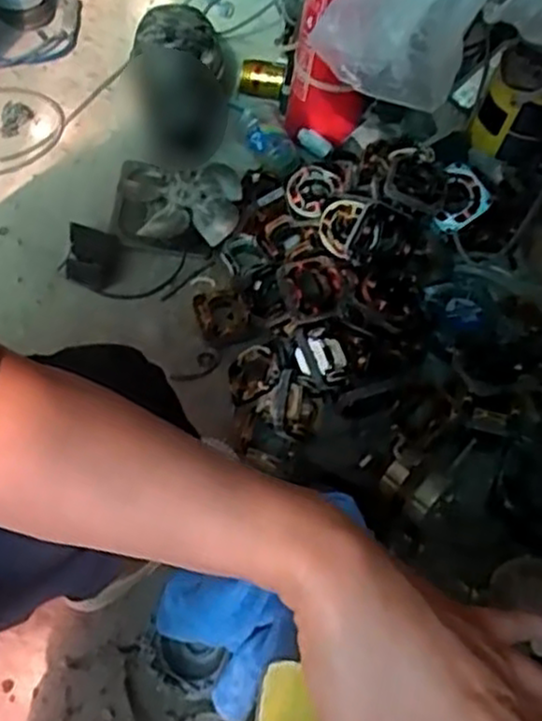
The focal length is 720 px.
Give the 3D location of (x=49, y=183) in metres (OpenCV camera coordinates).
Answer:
(-0.355, -0.284, 1.112)

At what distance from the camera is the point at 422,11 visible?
605mm

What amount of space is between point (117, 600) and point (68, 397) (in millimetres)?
551

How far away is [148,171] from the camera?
3.652 ft

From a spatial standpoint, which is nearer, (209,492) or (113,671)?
(209,492)

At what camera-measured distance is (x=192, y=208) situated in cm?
103.3

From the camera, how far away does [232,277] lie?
1044 mm

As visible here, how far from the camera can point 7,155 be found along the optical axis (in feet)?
3.69

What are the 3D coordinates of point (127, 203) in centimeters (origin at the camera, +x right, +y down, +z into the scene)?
(-21.0, -23.1, 102.7)

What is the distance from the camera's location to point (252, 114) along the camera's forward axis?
1197mm

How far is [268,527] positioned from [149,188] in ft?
2.62

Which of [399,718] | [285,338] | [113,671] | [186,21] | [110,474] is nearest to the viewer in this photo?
[399,718]

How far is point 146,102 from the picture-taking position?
1.22m

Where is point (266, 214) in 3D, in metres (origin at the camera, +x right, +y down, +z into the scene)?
(-0.007, -0.216, 1.051)

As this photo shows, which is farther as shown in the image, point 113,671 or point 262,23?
point 262,23

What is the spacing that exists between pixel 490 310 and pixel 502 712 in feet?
2.55

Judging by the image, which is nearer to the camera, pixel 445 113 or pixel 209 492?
pixel 209 492

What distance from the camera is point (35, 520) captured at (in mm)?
367

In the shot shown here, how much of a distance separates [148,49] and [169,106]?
0.379 feet

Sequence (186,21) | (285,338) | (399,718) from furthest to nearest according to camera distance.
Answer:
1. (186,21)
2. (285,338)
3. (399,718)

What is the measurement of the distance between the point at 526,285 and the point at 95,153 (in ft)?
2.35

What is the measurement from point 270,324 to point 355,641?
2.291 feet

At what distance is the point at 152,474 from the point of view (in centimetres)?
34.7
